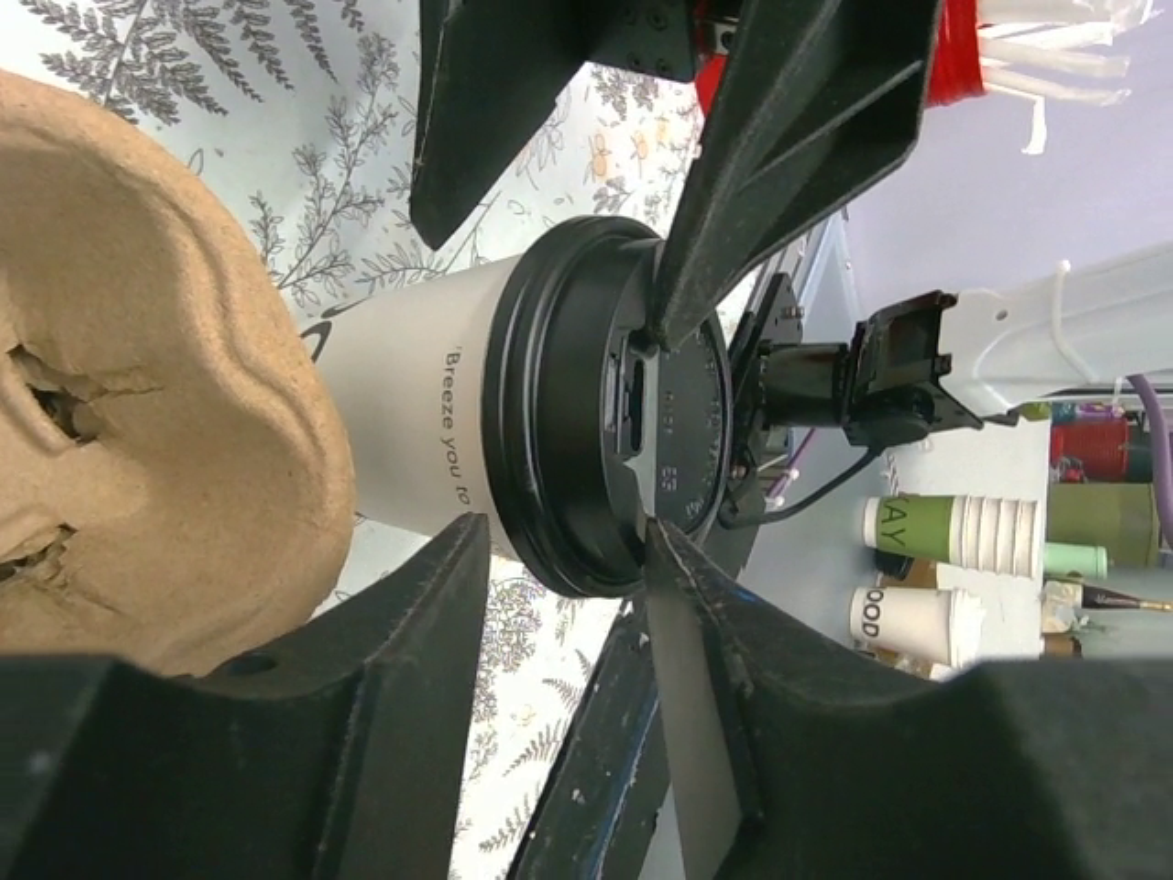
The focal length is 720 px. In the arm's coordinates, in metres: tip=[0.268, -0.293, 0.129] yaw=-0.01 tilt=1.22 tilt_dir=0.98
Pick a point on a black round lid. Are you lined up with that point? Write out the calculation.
Black round lid: at (605, 426)
Where the gripper would land, going straight down: (565, 533)
Error right in the image ≈ -0.002 m
Error up in the image ≈ 0.021 m
Image right, in the arm's axes = (cos(yaw), sin(yaw)) = (cos(-0.01), sin(-0.01)) = (1.000, -0.010)
Image up, in the arm's axes = (-sin(yaw), cos(yaw)) = (0.010, 1.000)
Move = error right × image right + error up × image up = -0.002 × (1.000, -0.010) + 0.021 × (0.010, 1.000) = (-0.002, 0.021) m
Target = tip + move = (0.268, -0.293) + (-0.002, 0.021) = (0.266, -0.272) m
Length of the move = √((-0.002)² + 0.021²) = 0.021 m
Lined up (within 0.02 m)? 0.021 ≥ 0.02, so no
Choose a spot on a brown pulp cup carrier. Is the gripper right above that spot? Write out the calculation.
Brown pulp cup carrier: at (176, 475)
Where the gripper would land, going straight down: (565, 533)
Error right in the image ≈ -0.047 m
Error up in the image ≈ 0.012 m
Image right, in the arm's axes = (cos(yaw), sin(yaw)) = (cos(-0.01), sin(-0.01)) = (1.000, -0.010)
Image up, in the arm's axes = (-sin(yaw), cos(yaw)) = (0.010, 1.000)
Move = error right × image right + error up × image up = -0.047 × (1.000, -0.010) + 0.012 × (0.010, 1.000) = (-0.047, 0.012) m
Target = tip + move = (0.268, -0.293) + (-0.047, 0.012) = (0.221, -0.281) m
Length of the move = √((-0.047)² + 0.012²) = 0.049 m
Lined up (within 0.02 m)? 0.049 ≥ 0.02, so no
